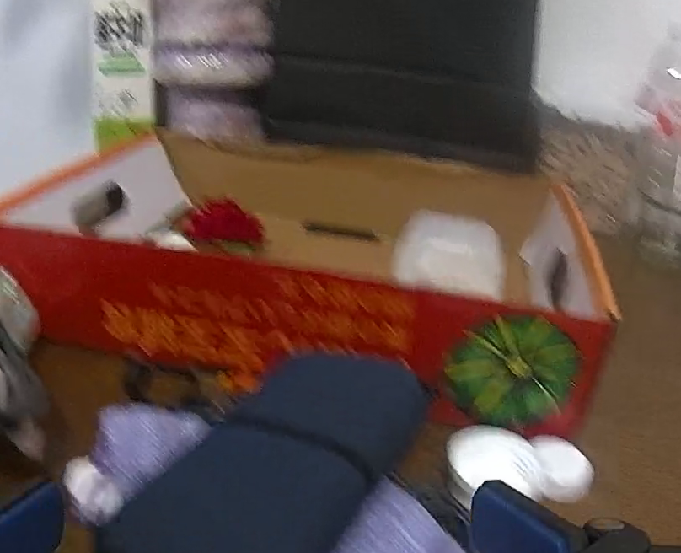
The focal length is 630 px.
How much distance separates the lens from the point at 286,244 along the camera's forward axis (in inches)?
19.07

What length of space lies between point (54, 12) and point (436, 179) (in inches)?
24.87

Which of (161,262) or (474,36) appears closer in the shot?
(161,262)

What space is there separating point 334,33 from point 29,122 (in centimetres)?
53.0

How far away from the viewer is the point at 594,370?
0.262 m

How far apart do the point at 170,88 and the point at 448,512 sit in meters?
0.574

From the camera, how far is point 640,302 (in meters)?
0.454

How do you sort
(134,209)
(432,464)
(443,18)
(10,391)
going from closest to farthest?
(10,391) < (432,464) < (134,209) < (443,18)

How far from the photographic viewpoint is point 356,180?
49.3 cm

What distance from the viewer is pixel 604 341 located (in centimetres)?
25.6

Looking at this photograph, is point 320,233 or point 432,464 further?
point 320,233

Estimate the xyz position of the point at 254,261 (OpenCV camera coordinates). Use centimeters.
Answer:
(-3.8, -0.7, 27.6)

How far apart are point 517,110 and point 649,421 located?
33.6 centimetres

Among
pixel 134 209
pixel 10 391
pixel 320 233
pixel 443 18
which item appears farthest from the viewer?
pixel 443 18

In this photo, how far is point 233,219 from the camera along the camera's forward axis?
44.5 cm

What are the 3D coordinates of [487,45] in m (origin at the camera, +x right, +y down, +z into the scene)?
(0.138, -0.214, 0.542)

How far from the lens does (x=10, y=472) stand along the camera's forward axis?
0.233 m

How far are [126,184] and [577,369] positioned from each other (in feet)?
1.135

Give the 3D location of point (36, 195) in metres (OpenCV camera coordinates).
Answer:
(-0.188, -0.054, 0.358)

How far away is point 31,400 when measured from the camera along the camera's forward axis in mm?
210

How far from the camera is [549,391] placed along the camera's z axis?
271 millimetres

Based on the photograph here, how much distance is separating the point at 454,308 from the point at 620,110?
394mm

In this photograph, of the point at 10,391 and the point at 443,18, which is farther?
the point at 443,18
